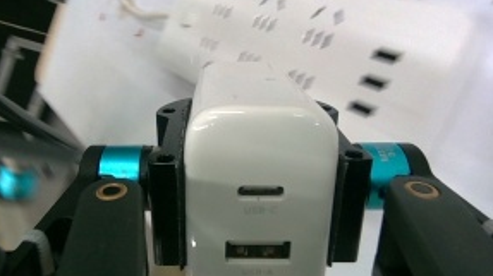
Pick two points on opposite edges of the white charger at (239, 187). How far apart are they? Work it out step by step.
True size ≈ 3.1 cm
Edge pixels: (186, 187), (335, 187)
Apparent size = 335 - 186 = 149 px
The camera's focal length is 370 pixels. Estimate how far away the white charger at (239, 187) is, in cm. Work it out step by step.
Distance from the camera = focal length * true size / apparent size = 370 * 3.1 / 149 = 7.7 cm
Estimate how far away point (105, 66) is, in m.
0.430
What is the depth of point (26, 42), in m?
1.623
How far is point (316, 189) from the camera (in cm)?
7.5
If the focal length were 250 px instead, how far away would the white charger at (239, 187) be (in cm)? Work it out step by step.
Distance from the camera = focal length * true size / apparent size = 250 * 3.1 / 149 = 5.2 cm
